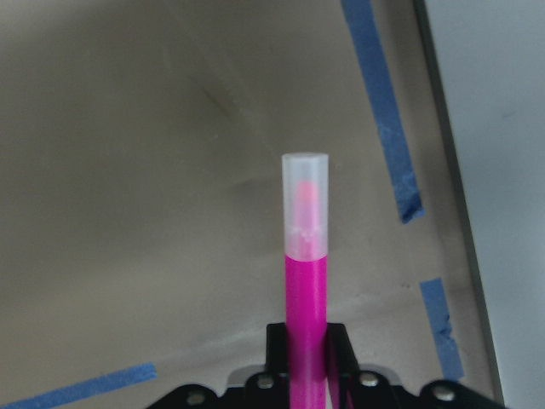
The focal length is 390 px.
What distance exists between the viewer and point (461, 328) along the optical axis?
18.8 cm

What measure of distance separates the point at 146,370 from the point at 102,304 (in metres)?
0.040

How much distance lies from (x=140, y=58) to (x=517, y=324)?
7.74 inches

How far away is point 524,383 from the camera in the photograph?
18.9 cm

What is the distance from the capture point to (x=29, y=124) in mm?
157

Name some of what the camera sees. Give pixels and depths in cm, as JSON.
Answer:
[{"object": "pen", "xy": [305, 273], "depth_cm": 14.3}]

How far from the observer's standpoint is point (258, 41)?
149mm

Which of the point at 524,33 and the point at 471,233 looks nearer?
the point at 524,33

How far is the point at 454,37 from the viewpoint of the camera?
0.462ft

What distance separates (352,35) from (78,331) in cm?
17.8

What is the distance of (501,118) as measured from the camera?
149 mm

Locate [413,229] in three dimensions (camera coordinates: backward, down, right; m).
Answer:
(-0.172, 0.010, 0.061)

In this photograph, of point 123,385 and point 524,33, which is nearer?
point 524,33

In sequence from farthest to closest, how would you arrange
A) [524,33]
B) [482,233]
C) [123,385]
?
[123,385] > [482,233] > [524,33]

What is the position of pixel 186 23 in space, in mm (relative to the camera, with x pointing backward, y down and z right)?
(-147, -68, -33)

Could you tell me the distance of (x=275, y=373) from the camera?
0.117 meters

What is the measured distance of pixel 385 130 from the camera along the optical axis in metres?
0.159

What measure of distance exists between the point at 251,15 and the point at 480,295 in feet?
0.500
